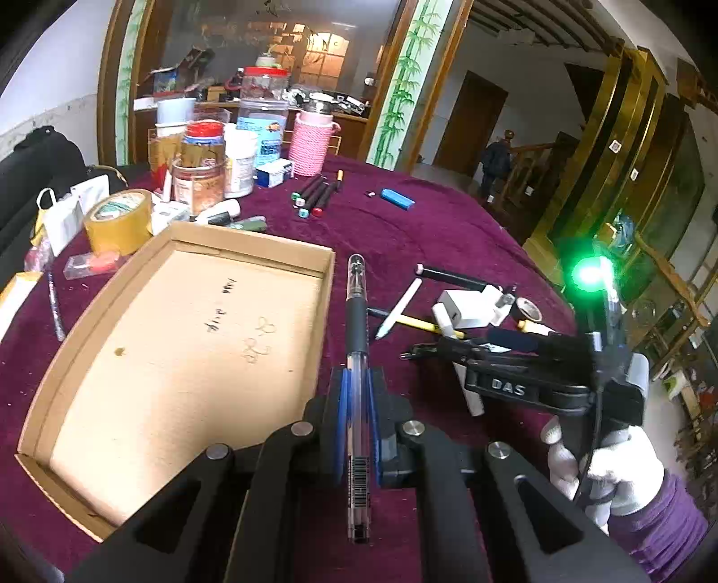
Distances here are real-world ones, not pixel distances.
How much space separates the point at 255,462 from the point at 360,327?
0.082m

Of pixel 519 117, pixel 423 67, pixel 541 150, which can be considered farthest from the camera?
pixel 519 117

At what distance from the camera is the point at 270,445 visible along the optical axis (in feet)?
0.230

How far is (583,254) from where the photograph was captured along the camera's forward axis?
0.382ft

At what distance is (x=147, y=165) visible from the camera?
0.899 meters

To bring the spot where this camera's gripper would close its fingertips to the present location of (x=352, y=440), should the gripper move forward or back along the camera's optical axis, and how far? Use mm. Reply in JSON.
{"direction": "back", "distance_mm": 37}

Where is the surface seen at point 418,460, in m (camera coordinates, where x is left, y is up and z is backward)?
(-0.017, -0.045, -0.068)

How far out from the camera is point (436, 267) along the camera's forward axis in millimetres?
376

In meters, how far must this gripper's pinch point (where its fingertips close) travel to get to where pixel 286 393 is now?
0.093

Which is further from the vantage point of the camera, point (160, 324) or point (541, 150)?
point (541, 150)

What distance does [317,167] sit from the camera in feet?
1.741

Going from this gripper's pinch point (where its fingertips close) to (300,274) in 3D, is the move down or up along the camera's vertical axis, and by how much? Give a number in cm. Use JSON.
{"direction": "up", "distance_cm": 6.4}

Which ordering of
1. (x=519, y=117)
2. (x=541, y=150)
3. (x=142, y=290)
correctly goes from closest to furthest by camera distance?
(x=142, y=290), (x=541, y=150), (x=519, y=117)

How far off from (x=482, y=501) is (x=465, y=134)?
5357mm

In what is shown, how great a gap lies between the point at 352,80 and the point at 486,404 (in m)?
4.578

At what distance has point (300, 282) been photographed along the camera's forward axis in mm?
290

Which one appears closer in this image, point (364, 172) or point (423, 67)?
point (364, 172)

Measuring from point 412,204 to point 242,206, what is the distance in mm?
335

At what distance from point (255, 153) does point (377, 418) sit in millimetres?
443

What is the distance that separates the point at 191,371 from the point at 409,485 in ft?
0.613

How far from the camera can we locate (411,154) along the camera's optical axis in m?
1.240

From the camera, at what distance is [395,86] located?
106.3cm

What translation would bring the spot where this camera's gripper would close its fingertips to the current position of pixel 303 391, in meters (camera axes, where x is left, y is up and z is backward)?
(0.040, -0.034, -0.068)

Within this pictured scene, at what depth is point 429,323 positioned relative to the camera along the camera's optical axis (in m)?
0.297

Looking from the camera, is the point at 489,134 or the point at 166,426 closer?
the point at 166,426

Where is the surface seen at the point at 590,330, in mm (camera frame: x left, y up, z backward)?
(-131, -17, -113)

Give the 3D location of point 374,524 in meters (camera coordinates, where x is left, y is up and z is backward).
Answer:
(-0.012, -0.152, -0.142)
